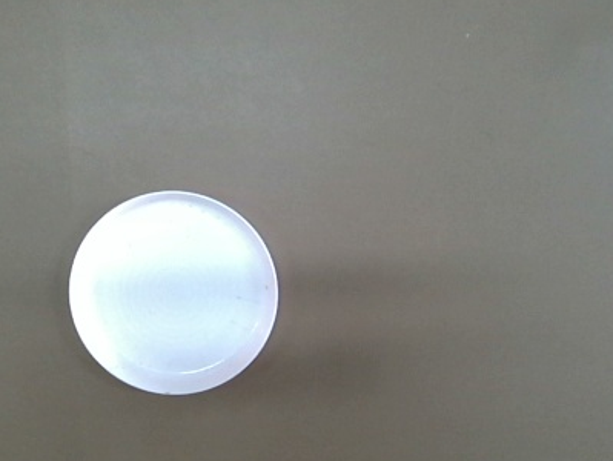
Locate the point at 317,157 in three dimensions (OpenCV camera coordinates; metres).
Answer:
(0.008, -0.064, 0.539)

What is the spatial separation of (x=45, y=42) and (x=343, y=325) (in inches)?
14.25

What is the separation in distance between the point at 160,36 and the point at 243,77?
0.258 feet

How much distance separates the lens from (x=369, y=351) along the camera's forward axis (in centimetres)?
56.3

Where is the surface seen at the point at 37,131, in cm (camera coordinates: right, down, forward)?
(-23.4, -8.7, 50.3)

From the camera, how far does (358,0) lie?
0.53 metres

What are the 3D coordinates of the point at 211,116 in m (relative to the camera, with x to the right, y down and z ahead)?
(-0.084, -0.099, 0.523)

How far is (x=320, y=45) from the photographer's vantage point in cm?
53.0

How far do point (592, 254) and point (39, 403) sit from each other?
537 mm

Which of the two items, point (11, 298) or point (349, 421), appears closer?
point (11, 298)

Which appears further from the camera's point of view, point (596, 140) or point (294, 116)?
point (596, 140)

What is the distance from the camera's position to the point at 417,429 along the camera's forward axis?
1.892 ft

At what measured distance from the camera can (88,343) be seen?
50.8 cm

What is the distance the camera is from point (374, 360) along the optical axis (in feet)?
1.85

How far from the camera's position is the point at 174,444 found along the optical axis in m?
0.55

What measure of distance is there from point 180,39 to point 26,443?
0.40 meters

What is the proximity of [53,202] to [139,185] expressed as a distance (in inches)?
3.08

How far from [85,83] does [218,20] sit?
0.13 meters

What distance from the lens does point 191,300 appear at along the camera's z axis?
532 millimetres

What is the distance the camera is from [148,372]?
52.7cm
